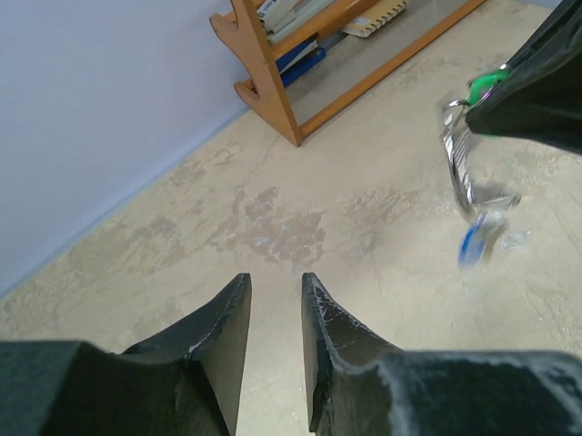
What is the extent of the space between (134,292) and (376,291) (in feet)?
1.12

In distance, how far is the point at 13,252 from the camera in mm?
587

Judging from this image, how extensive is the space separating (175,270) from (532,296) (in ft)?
1.44

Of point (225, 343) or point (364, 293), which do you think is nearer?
point (225, 343)

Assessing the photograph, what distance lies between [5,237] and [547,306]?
75.4cm

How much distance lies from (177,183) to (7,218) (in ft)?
0.87

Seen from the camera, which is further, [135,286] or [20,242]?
[20,242]

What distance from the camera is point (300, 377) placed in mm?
381

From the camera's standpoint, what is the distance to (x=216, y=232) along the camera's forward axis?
0.52m

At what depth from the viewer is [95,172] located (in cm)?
58.4

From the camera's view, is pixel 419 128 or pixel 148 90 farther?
pixel 148 90

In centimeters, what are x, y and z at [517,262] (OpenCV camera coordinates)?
(23.7, 4.4, 37.4)

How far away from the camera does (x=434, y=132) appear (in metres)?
0.49

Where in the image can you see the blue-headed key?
(473,242)

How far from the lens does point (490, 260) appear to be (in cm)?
38.3

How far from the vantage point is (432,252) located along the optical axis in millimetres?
407

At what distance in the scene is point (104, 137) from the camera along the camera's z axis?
560 mm

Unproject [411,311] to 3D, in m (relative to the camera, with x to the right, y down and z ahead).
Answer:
(0.125, 0.097, 0.382)
